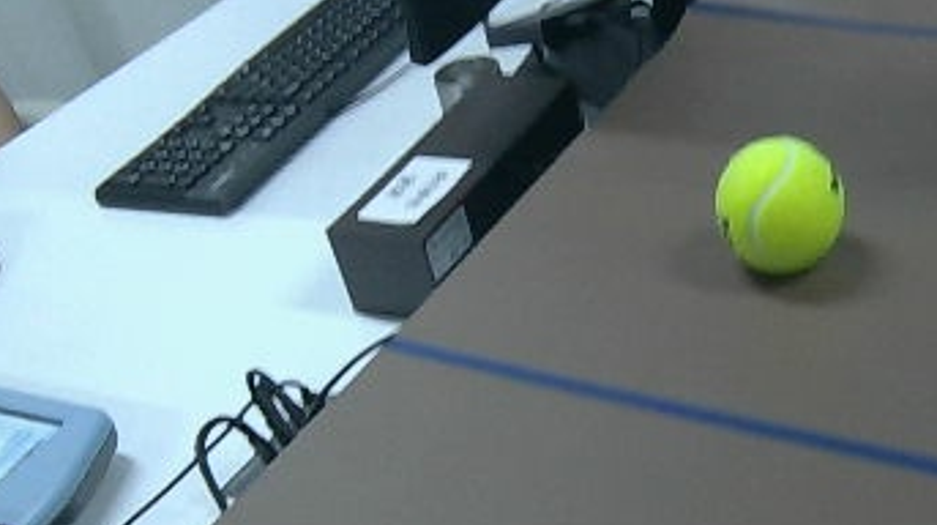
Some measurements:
The real width of the ball at 779,192 is roughly 2.6in.
In this image, the depth of the ball at 779,192 is roughly 25.4in.
